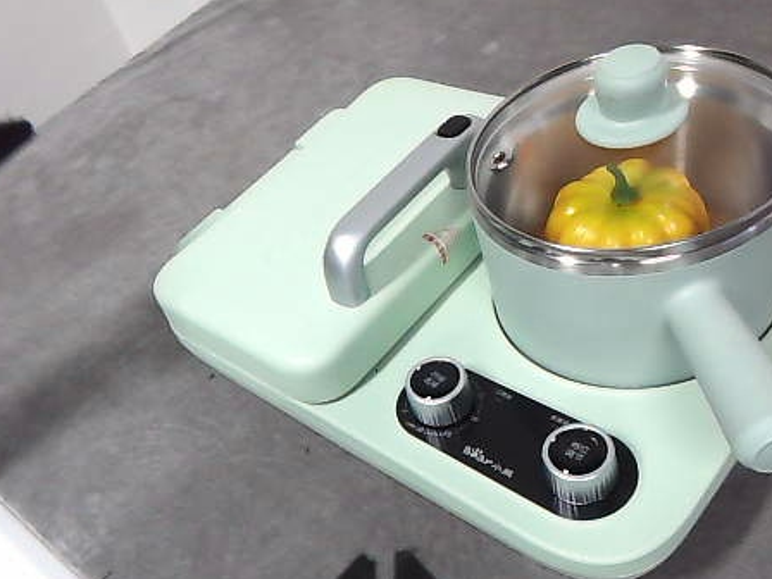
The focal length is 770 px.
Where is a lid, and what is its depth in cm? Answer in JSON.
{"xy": [705, 112], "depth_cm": 37.9}
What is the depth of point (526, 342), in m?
0.411
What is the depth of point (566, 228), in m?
0.411
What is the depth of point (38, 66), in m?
1.322
